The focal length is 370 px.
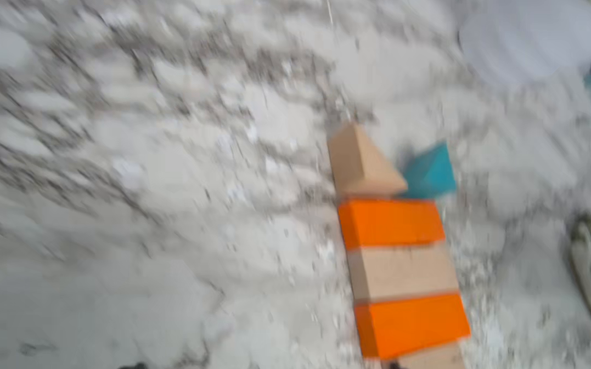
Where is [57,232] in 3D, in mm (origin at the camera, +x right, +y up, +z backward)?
(-103, -19, -149)

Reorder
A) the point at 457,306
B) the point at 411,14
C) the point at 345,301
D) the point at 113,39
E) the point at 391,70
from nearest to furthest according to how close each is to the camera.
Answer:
1. the point at 113,39
2. the point at 345,301
3. the point at 457,306
4. the point at 391,70
5. the point at 411,14

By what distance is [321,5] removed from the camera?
31.4 cm

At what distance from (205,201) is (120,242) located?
0.158 feet

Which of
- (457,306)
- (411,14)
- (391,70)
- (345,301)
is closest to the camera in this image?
(345,301)

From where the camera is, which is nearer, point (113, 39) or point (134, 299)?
point (134, 299)

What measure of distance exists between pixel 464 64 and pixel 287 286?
34.4 cm

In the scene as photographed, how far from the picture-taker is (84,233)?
0.511 ft

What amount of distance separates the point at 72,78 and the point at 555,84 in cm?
64.1

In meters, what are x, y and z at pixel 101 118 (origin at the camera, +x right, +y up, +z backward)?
(-0.098, 0.031, -0.175)

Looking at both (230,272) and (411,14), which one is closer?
(230,272)

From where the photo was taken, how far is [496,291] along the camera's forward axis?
1.045ft

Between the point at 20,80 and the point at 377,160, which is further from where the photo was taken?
the point at 377,160

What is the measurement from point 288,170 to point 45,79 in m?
0.141

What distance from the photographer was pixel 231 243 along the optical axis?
0.643ft

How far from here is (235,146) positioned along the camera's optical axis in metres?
0.217

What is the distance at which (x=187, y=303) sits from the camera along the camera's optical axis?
6.80 inches

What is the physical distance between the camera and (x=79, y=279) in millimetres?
149

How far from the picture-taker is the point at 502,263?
1.103 feet

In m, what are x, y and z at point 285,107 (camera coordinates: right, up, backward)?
(-0.008, 0.049, -0.251)

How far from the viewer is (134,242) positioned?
0.547ft

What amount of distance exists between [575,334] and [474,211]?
14.3cm
